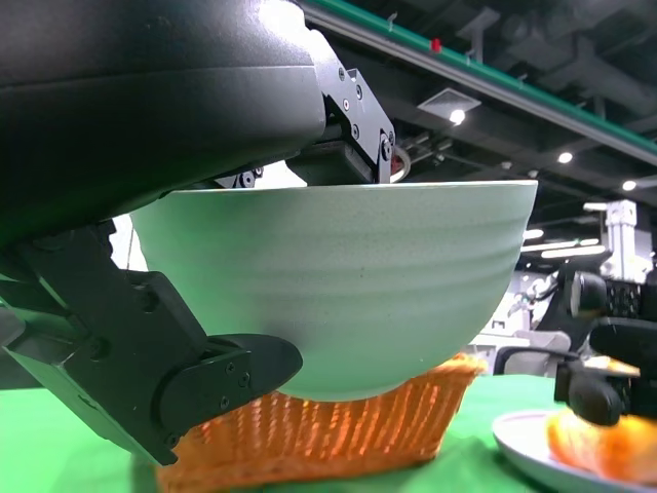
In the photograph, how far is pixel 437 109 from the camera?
4302 millimetres

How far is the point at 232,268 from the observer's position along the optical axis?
3.95 inches

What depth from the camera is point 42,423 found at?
0.366 metres

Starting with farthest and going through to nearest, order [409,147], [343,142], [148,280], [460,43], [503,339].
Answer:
1. [409,147]
2. [460,43]
3. [503,339]
4. [343,142]
5. [148,280]

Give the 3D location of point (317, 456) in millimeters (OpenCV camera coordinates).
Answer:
(-13, 151, 289)

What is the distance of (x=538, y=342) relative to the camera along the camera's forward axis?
1804 millimetres

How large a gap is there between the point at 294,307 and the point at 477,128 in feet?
16.145

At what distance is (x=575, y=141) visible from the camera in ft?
15.436

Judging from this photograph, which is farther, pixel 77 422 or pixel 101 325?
pixel 77 422

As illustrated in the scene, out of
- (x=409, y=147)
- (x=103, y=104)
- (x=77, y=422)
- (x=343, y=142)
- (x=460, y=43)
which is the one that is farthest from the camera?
(x=409, y=147)

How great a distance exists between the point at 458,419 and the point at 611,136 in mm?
5060

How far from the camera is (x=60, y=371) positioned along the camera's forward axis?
0.201 feet

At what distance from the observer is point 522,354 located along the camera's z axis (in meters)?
1.710

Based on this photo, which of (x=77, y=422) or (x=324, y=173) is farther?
(x=77, y=422)

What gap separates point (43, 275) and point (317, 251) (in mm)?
54

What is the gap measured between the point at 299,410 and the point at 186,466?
78mm

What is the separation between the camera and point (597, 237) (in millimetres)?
6052

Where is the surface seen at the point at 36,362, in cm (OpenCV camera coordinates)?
(-4.9, 1.9, 6.5)

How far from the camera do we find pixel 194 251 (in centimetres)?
10.1

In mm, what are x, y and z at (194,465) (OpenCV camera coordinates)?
(-90, 139, 252)

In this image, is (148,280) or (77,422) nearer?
(148,280)

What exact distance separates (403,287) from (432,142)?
545.8 cm
